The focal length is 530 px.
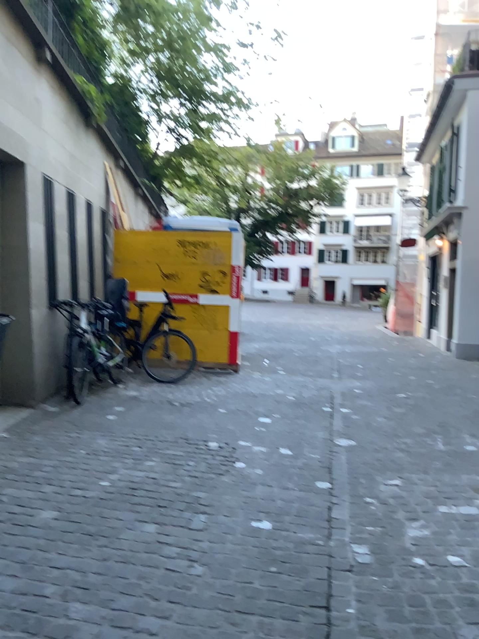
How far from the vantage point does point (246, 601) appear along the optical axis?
7.18 ft

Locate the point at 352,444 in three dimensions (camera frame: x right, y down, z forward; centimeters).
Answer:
(93, 108, 437)

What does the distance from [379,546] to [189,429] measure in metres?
2.24

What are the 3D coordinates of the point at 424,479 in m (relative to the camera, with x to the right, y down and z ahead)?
(1.26, 1.13, 3.60)

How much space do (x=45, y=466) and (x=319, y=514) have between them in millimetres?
1837

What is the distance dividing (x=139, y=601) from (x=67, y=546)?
0.56 meters

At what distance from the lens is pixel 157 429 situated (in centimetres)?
456

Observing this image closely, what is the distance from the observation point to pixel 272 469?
374 centimetres

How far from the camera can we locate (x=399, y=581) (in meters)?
2.35

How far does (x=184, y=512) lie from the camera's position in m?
2.96

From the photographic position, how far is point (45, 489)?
317 centimetres

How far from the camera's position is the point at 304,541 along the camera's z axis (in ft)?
8.89

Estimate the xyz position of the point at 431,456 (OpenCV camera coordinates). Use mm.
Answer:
(1470, 1098, 4043)

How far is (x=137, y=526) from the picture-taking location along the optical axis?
2.75m

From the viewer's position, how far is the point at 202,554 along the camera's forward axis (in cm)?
252
